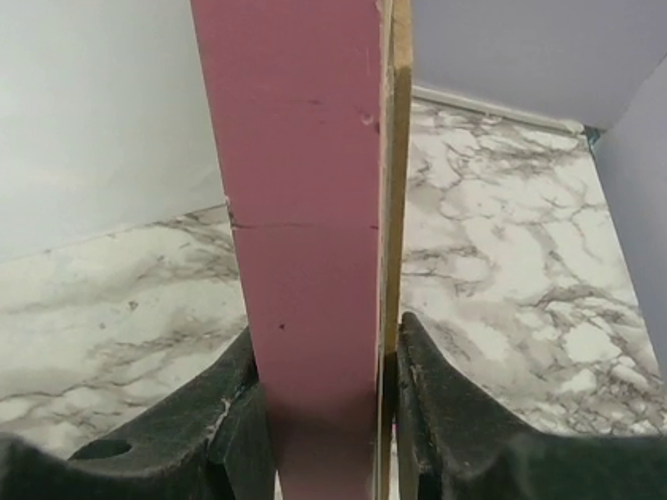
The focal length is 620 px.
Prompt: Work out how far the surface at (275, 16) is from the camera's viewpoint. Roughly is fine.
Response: 3 inches

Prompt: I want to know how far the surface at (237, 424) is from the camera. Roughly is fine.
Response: 3 inches

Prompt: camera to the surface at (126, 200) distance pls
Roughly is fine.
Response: 19 inches

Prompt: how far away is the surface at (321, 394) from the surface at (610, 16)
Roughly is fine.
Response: 26 inches

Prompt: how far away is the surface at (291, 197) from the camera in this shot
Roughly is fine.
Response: 3 inches

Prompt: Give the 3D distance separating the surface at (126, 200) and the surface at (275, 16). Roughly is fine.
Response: 18 inches

